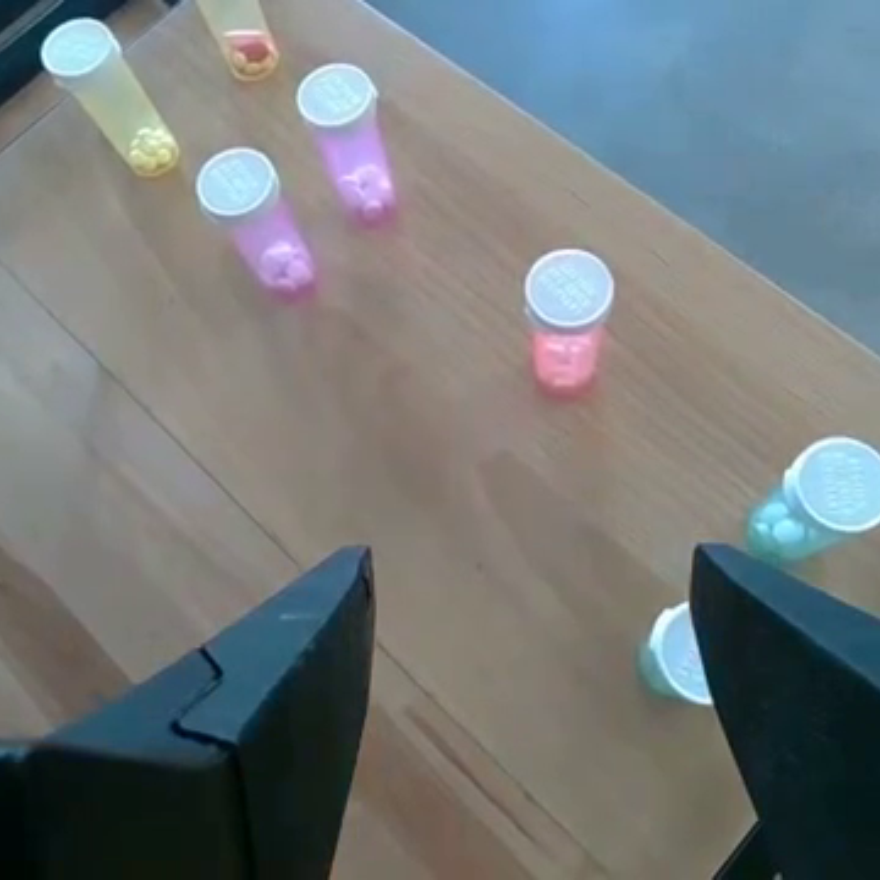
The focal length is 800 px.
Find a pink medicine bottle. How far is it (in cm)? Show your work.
Location: (565, 279)
Edge pixels: (531, 322), (602, 322)
Apparent span = 602 - 531 = 71 px
Physical span ≈ 2.1 cm
Distance from the camera = focal length * physical span / apparent span = 800 * 2.1 / 71 = 23.7 cm
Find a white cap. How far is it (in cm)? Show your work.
Location: (837, 485)
Edge pixels: (819, 523), (865, 446)
Apparent span = sqrt((865 - 819)^2 + (523 - 446)^2) = 90 px
Physical span ≈ 2.5 cm
Distance from the camera = focal length * physical span / apparent span = 800 * 2.5 / 90 = 22.2 cm
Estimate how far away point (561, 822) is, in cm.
25.0
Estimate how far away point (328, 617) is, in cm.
8.1
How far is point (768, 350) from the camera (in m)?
0.291
